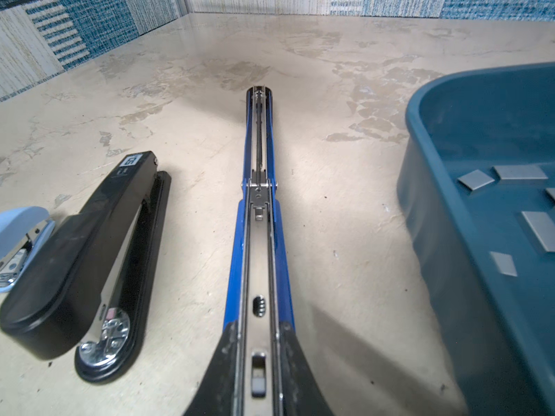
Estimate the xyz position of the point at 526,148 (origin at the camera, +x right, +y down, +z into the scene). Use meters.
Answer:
(0.175, -0.040, 0.182)

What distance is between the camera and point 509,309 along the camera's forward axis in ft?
0.240

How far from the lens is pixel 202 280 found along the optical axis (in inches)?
6.05

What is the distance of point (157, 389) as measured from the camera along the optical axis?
12.0 cm

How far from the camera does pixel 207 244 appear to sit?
170 millimetres

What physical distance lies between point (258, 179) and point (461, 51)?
1.101 ft

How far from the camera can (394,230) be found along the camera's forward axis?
16.8 centimetres

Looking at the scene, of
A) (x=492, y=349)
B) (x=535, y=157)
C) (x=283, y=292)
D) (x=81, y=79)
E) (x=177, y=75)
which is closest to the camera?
(x=492, y=349)

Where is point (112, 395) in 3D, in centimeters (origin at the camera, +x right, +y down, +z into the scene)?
(-8.8, 9.4, 11.9)

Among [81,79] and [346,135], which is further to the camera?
[81,79]

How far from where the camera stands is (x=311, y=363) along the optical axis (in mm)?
123

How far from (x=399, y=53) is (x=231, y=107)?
9.42 inches

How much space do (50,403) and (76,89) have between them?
0.453m

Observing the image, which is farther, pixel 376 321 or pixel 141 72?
pixel 141 72

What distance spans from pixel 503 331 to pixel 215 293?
130 mm

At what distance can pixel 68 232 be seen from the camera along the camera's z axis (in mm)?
111

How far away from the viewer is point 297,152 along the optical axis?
22.4 centimetres

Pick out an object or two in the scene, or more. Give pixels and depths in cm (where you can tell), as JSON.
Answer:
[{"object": "shut black stapler", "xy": [83, 259], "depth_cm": 10.3}, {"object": "staples", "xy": [546, 235]}]
